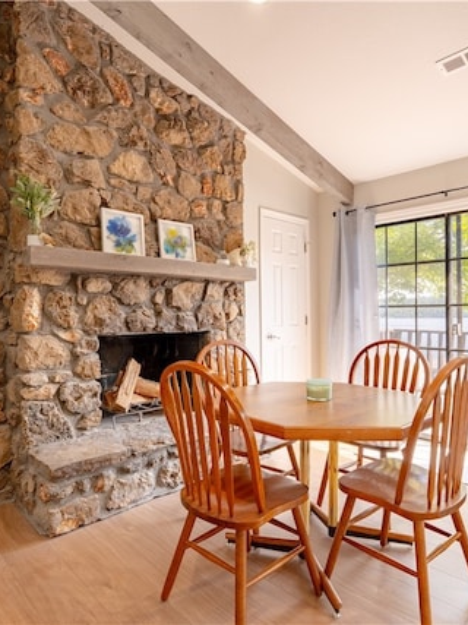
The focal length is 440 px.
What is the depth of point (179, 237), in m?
3.187
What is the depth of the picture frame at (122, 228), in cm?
290.2
